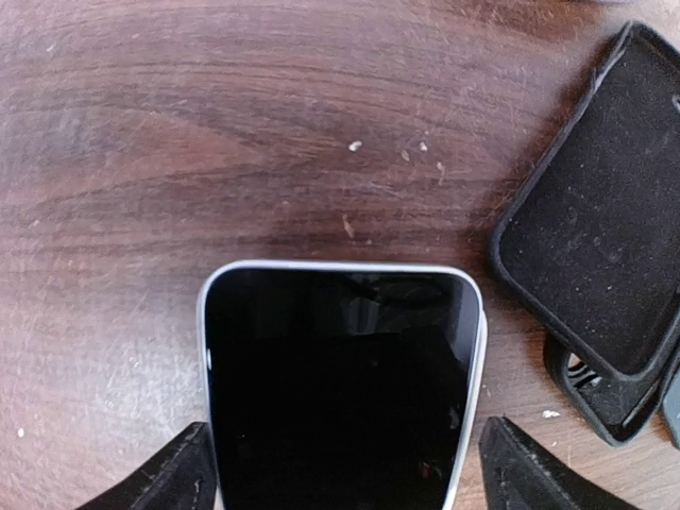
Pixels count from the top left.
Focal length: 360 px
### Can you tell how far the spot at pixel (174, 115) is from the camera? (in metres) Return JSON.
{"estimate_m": 0.101}

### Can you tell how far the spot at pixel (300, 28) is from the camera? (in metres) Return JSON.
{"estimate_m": 0.103}

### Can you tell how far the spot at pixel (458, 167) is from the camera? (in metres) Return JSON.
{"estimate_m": 0.109}

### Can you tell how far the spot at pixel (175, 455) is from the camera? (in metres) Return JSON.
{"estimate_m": 0.071}

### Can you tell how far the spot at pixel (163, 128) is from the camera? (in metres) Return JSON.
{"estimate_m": 0.101}

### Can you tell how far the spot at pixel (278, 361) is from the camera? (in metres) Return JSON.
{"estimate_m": 0.088}

